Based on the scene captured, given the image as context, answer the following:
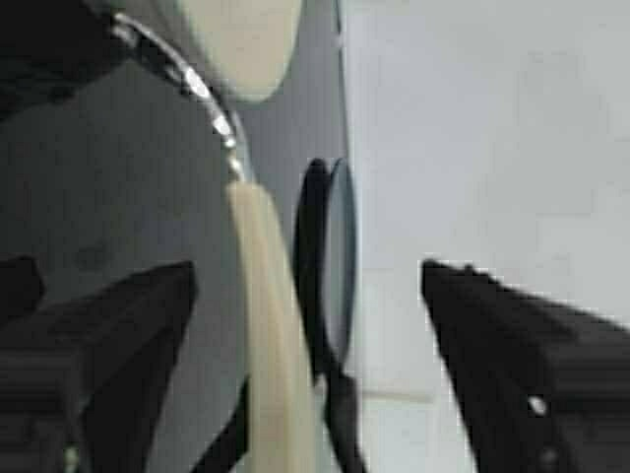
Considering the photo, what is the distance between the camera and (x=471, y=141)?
0.707 metres

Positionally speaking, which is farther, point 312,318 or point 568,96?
point 568,96

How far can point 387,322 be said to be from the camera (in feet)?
2.781

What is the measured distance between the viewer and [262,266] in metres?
0.134

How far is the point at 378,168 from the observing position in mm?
743

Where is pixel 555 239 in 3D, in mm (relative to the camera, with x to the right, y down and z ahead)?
(279, -19, 759)

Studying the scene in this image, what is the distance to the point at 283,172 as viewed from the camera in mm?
398

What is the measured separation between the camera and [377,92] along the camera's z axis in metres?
0.692

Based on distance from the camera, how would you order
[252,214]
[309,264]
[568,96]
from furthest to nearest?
[568,96] > [309,264] > [252,214]

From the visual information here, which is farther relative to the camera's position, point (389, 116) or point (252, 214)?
point (389, 116)

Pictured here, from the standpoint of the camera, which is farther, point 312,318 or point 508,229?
point 508,229

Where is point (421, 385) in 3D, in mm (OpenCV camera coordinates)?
(144, 176, 887)

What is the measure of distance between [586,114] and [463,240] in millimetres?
197

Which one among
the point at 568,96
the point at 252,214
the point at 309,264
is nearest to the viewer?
the point at 252,214

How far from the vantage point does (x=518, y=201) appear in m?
0.740

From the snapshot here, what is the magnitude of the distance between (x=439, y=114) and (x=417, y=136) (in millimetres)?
34

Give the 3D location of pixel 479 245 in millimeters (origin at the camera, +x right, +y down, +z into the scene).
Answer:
(196, -12, 780)

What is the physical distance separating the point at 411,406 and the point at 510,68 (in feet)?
1.564

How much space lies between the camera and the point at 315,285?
0.464 metres

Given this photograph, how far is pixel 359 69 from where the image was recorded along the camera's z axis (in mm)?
680

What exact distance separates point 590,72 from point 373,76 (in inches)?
8.45

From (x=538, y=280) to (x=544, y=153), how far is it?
0.555ft

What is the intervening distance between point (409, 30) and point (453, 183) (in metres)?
0.181
